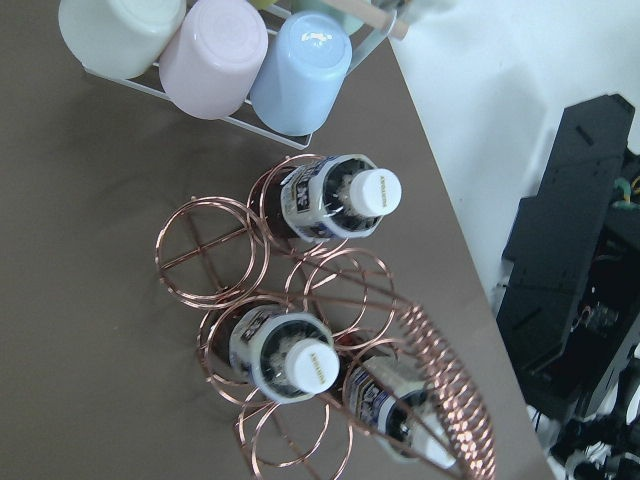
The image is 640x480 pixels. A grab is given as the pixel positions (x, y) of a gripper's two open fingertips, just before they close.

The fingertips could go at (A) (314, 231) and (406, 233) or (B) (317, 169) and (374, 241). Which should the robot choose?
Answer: B

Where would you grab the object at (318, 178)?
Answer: [[365, 149], [373, 241]]

